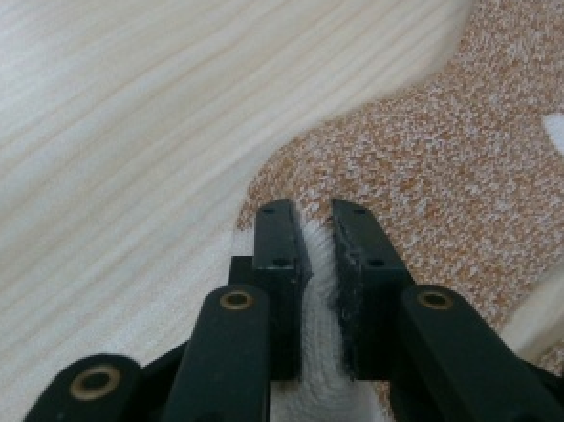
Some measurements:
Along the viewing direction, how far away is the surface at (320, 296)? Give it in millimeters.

That's 101 mm.

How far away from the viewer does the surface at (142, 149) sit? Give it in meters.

0.160 m or so.

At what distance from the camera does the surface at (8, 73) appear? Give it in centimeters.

The depth is 16.8 cm.

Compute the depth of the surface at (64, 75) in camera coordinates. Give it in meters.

About 0.170 m from the camera.

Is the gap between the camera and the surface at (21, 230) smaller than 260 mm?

yep

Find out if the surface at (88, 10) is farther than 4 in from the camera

yep

